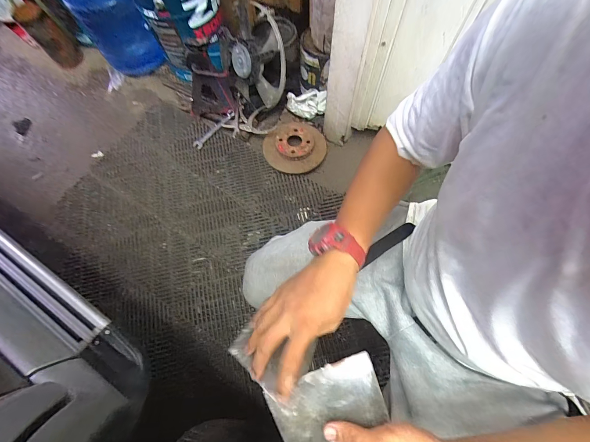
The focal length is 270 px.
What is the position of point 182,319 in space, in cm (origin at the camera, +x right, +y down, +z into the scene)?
(-33.4, 29.2, 81.5)

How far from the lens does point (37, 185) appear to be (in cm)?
100.8

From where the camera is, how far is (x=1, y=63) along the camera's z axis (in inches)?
49.57

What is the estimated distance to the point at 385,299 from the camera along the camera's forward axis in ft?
1.66

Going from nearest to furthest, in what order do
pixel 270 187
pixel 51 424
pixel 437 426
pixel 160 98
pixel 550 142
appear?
pixel 550 142 → pixel 51 424 → pixel 437 426 → pixel 270 187 → pixel 160 98

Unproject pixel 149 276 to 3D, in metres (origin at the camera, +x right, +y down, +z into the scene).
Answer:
(-0.460, 0.176, 0.866)

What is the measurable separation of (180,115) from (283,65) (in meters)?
0.46

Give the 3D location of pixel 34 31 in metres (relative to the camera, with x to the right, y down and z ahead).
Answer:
(-1.012, -0.737, 1.070)

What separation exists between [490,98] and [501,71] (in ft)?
0.08

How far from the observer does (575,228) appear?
201 mm

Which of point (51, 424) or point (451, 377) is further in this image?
point (451, 377)

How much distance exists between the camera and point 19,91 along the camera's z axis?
46.28 inches

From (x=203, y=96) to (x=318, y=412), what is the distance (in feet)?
3.63

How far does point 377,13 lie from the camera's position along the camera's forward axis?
598 mm

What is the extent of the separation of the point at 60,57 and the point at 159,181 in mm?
775

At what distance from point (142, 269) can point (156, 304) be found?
12.9cm

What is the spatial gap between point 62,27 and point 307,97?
108.4cm

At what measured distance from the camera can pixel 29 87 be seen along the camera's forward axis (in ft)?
3.86

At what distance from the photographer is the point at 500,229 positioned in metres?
0.26

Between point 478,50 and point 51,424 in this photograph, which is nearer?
point 478,50

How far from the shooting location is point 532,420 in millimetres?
405

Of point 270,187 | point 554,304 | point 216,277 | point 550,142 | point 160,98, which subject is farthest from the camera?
point 160,98

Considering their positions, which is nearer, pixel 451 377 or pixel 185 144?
pixel 451 377
